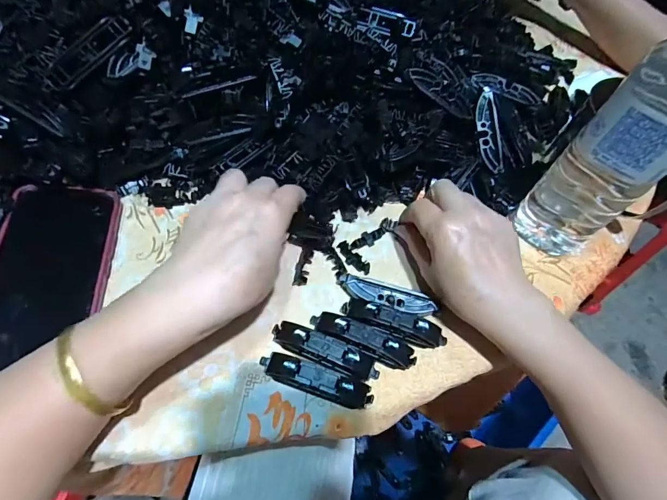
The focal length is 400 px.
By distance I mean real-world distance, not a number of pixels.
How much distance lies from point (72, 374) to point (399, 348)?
20.3 centimetres

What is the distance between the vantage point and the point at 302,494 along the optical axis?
0.31m

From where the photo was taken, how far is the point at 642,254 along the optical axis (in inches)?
40.59

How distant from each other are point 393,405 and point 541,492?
6.00 inches

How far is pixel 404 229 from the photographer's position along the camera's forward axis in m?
0.34

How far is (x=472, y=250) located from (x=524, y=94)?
8.65 inches

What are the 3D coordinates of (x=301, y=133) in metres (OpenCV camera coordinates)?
(-0.029, -0.104, 0.356)

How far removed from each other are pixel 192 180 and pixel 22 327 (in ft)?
0.55

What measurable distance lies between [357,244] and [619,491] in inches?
9.84

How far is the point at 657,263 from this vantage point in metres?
1.44

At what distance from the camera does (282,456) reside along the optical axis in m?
0.30

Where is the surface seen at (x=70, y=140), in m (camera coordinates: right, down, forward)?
(-0.211, -0.088, 0.319)

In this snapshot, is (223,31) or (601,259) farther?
(601,259)

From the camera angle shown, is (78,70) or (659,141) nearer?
(659,141)

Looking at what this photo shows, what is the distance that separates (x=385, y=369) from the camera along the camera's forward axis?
297mm

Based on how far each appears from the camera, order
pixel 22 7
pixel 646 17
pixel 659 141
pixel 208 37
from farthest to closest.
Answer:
pixel 646 17
pixel 22 7
pixel 208 37
pixel 659 141

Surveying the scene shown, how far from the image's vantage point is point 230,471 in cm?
31.0

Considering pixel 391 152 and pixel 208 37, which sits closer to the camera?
pixel 208 37

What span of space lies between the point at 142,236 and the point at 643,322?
55.83 inches

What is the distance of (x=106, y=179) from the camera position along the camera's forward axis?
0.34 m

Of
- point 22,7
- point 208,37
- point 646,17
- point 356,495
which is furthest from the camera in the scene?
point 356,495

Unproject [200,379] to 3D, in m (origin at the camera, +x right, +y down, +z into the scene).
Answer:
(-0.095, 0.092, 0.283)

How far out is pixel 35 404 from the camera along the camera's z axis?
220 millimetres
